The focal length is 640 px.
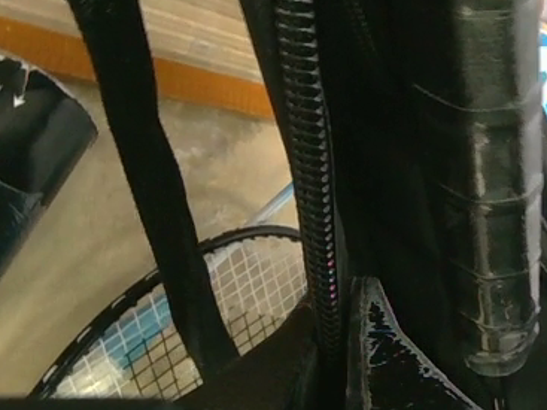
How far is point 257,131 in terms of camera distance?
430 millimetres

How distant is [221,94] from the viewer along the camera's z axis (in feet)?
1.271

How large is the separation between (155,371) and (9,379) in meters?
0.066

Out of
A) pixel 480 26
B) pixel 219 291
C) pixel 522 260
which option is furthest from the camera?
pixel 219 291

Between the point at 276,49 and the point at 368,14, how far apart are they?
14 millimetres

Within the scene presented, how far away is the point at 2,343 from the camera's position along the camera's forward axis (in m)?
0.327

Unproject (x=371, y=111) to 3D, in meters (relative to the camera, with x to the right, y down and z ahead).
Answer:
(0.016, -0.015, 0.099)

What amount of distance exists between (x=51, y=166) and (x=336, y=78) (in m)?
0.213

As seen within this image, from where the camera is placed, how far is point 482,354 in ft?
0.388

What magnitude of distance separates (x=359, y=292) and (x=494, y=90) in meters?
0.052

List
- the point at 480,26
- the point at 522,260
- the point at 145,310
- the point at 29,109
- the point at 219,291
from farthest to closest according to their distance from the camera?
the point at 219,291 > the point at 145,310 > the point at 29,109 > the point at 522,260 > the point at 480,26

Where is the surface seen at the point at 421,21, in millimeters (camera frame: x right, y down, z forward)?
(20, -24, 82)

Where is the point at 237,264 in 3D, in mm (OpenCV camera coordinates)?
(-20, 36, 407)

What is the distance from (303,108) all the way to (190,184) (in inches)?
12.23

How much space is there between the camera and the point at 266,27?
0.283 ft

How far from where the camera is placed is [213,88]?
38.4 centimetres

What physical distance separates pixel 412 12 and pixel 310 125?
21 mm

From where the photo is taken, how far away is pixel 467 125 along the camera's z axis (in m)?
0.089

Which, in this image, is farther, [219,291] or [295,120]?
[219,291]

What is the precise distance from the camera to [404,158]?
10.3 centimetres

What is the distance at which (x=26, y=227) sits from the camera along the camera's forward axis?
11.13 inches

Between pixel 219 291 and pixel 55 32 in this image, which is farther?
pixel 219 291
